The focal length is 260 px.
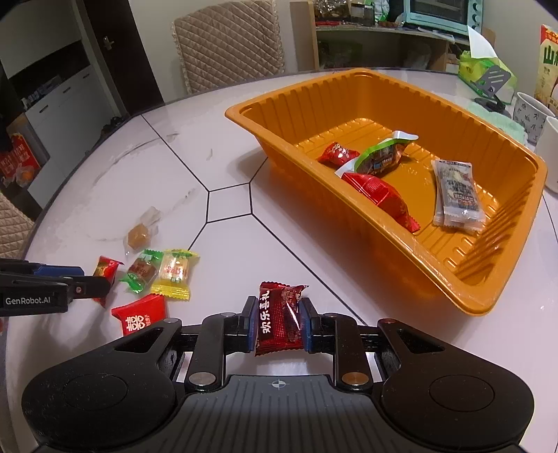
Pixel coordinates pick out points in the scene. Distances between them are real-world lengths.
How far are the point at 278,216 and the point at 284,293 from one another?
0.107m

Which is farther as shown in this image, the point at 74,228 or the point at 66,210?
the point at 66,210

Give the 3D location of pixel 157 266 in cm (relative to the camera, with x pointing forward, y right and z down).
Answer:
(20.9, -10.6, 2.1)

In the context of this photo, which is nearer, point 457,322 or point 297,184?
point 457,322

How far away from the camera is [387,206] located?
0.177m

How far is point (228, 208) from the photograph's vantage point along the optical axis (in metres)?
0.251

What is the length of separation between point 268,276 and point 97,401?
0.539 ft

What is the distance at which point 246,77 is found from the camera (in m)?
0.942

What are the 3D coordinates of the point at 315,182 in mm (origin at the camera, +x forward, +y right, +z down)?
(196, 28, -45)

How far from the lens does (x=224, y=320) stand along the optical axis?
0.296 feet

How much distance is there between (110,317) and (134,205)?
0.472 feet

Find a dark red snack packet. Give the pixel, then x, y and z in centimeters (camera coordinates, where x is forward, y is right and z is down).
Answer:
(279, 319), at (13.1, 0.0, 4.0)

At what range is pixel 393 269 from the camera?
7.19 inches

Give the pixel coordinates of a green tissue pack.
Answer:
[481,70]

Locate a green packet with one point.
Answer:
[384, 157]

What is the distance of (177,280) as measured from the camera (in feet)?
0.640

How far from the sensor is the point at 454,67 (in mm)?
760

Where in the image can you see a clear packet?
(457, 192)

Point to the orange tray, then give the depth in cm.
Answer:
(450,275), 10.7 cm

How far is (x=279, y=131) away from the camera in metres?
0.274

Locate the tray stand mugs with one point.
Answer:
(532, 117)

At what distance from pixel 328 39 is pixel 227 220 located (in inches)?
50.08

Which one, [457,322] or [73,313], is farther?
[73,313]
